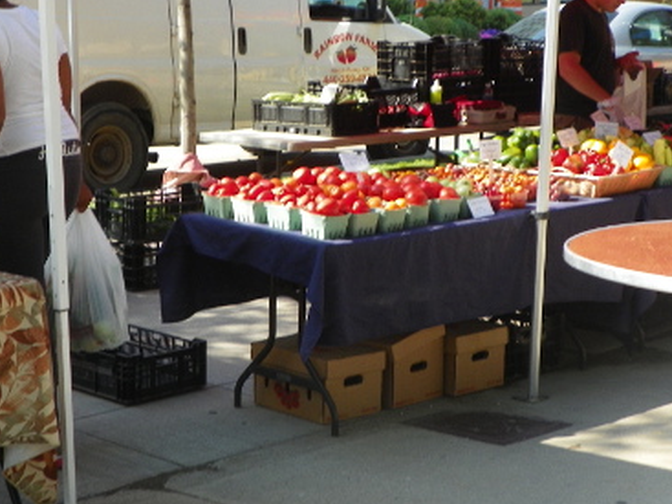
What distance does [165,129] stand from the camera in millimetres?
12213

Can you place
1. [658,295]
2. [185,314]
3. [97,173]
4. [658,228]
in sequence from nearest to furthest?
[658,228], [185,314], [658,295], [97,173]

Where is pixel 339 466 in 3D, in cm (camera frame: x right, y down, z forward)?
(1, 89, 562)

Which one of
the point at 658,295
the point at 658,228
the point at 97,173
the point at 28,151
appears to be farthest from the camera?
the point at 97,173

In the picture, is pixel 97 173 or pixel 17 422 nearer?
pixel 17 422

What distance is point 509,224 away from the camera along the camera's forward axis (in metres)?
6.46

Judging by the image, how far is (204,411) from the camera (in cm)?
637

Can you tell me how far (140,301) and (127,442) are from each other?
8.37 feet

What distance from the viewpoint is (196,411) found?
6.37 metres

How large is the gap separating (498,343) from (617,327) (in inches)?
31.0

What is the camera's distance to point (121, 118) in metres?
11.8

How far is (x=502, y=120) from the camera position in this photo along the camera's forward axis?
30.7 ft

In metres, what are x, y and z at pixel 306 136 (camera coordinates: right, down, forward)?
(-0.19, -0.74, 8.57)

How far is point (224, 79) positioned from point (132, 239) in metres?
4.01

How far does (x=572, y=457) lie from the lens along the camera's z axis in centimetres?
571

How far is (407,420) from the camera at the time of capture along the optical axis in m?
6.25

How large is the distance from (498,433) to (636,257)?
2.76 meters

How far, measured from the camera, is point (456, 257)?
6.24m

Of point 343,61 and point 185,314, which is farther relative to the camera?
point 343,61

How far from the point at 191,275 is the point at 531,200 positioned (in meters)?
1.82

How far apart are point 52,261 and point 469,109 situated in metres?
4.93

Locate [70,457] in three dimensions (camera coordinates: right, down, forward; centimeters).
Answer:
(-95, 73, 480)

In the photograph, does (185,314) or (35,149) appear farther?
(185,314)
